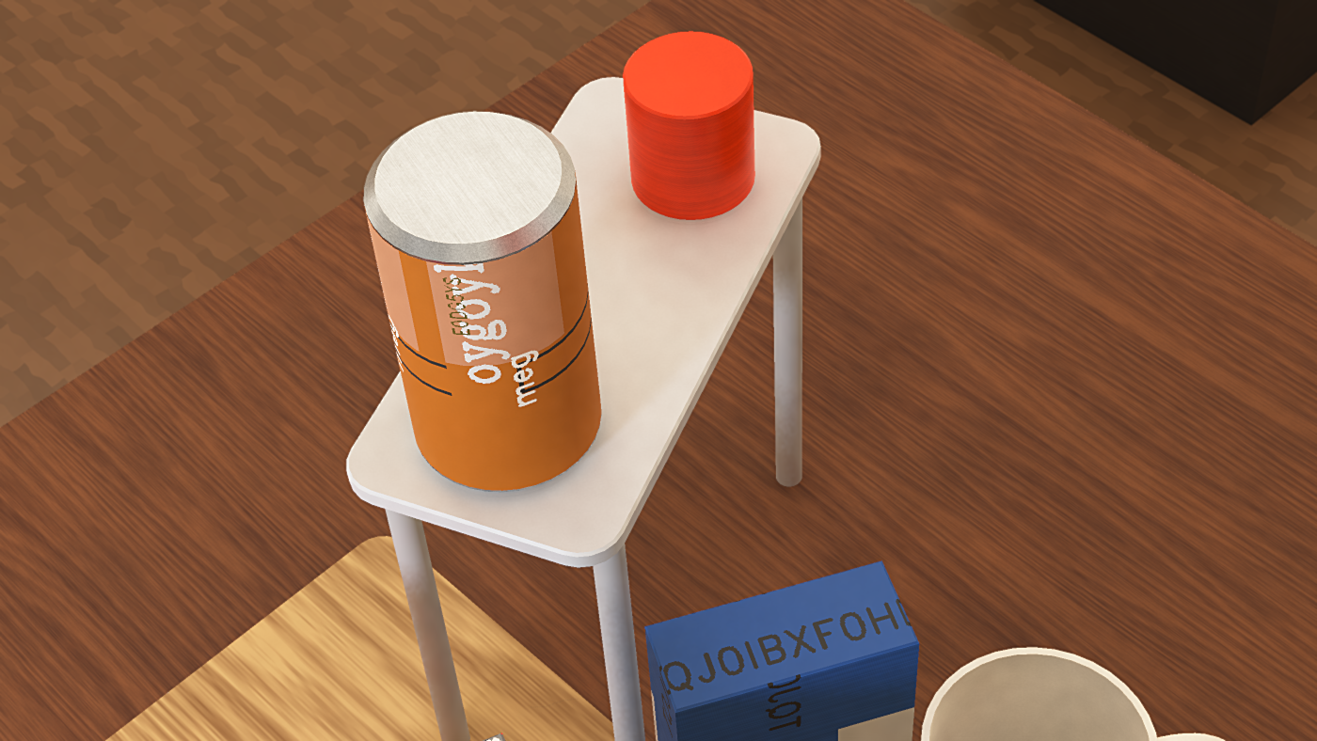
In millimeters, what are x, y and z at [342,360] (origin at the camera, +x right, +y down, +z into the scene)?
(-154, -5, 1051)

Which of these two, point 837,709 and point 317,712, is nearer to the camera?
point 837,709

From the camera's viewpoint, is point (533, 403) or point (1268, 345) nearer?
point (533, 403)

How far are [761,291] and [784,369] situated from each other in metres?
0.148

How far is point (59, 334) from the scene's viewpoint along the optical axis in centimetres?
230.9

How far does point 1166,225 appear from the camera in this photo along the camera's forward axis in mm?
1083

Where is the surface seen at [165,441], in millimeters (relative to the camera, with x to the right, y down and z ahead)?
(-234, 34, 1024)

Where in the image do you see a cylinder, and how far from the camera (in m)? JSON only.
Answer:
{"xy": [690, 124], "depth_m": 0.779}

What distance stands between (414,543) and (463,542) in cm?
18.4

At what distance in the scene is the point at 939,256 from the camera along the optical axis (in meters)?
1.077

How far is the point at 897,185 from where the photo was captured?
1.110 meters

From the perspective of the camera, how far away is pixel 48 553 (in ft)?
3.229

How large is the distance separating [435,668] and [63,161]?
177.0cm

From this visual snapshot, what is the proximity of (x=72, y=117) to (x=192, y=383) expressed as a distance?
158.5 cm

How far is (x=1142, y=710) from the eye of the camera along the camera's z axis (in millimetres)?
814

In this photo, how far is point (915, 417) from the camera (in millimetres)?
1010

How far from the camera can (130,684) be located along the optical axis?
936mm

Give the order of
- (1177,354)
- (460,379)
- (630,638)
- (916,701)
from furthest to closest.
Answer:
(1177,354) > (916,701) > (630,638) > (460,379)
